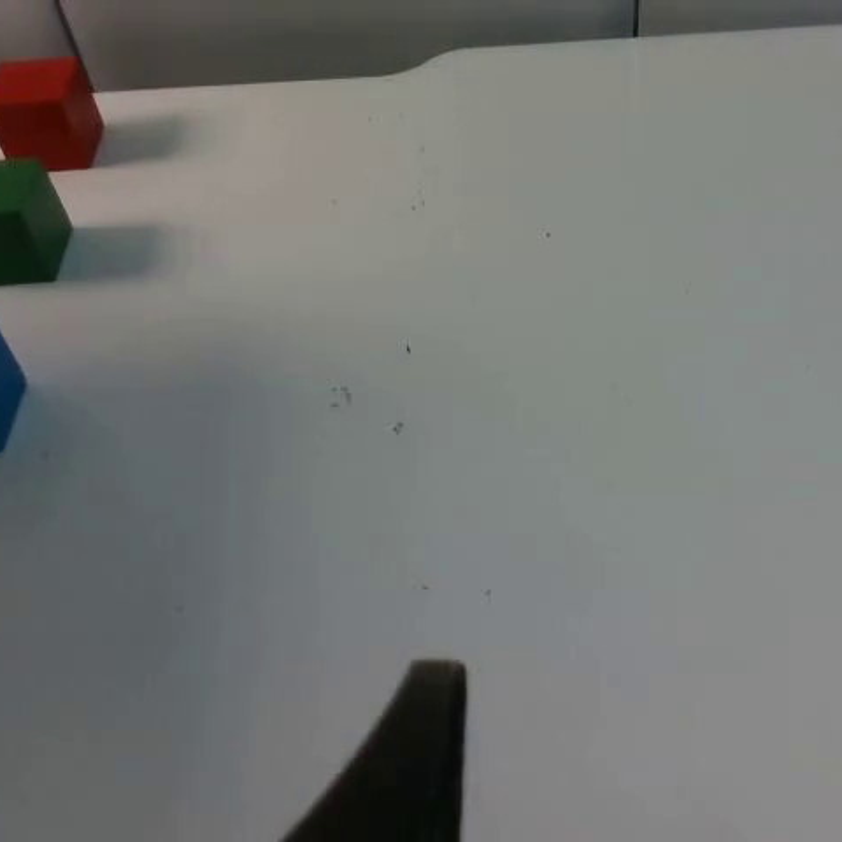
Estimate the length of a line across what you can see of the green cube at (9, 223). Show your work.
Real span ≈ 6.6 cm
Edge pixels: (9, 160), (9, 283)
Span in pixels = 283 - 160 = 123 px
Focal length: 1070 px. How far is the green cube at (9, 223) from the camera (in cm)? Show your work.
Distance = focal length × real span / span in pixels = 1070 × 6.6 / 123 = 57.4 cm
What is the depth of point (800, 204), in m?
0.610
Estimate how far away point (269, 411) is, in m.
0.529
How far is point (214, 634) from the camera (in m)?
0.447
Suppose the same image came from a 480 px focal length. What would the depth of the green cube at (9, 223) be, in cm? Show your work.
Distance = focal length × real span / span in pixels = 480 × 6.6 / 123 = 25.8 cm
